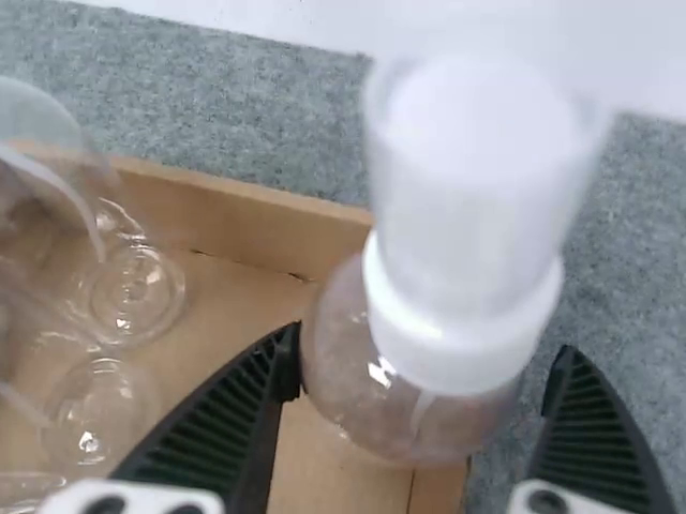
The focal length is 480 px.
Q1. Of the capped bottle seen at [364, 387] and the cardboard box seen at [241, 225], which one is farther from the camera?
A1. The cardboard box.

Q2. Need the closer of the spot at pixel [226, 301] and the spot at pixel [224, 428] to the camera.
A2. The spot at pixel [224, 428].

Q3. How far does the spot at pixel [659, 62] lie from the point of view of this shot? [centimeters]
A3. 21.8cm.

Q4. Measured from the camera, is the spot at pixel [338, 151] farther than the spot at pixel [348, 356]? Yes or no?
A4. Yes.

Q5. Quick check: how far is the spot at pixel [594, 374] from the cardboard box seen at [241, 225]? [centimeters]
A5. 11.6cm.

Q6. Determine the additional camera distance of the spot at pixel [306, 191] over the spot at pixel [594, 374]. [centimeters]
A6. 9.9cm.

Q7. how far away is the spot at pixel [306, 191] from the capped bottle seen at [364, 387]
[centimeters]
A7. 11.7cm.

